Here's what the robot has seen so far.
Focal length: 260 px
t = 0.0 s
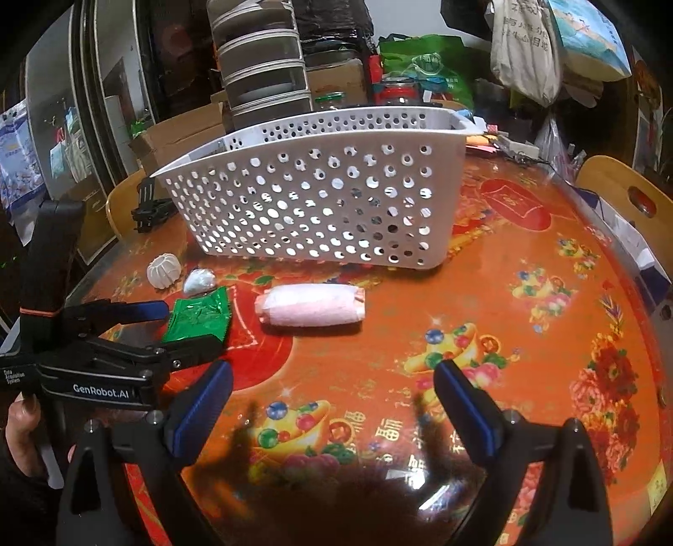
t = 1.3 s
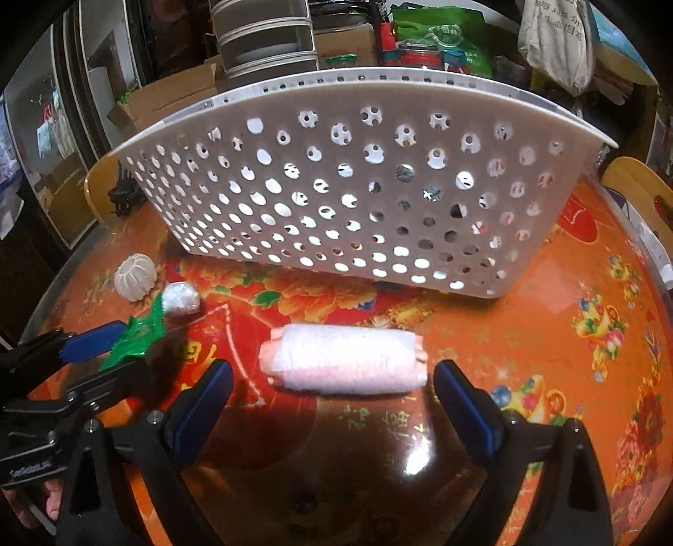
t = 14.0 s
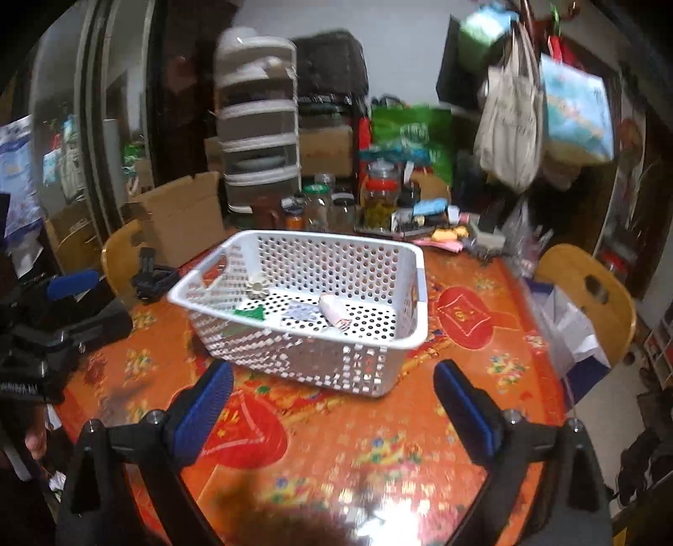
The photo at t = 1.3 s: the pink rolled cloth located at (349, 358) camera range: 0.109 meters.
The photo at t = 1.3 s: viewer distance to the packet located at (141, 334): 0.117 meters.
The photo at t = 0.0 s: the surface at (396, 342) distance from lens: 0.172 meters.
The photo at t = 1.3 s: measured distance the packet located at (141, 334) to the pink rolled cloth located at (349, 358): 0.118 meters.
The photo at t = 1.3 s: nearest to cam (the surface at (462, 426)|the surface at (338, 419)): The surface at (462, 426).
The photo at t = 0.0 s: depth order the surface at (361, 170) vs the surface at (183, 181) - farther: The surface at (183, 181).
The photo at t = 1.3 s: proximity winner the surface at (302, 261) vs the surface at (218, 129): The surface at (218, 129).
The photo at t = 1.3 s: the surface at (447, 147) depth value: 0.073 meters.
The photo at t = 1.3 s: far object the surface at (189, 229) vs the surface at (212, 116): The surface at (189, 229).
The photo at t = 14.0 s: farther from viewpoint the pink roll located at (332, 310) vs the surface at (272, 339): The pink roll located at (332, 310).
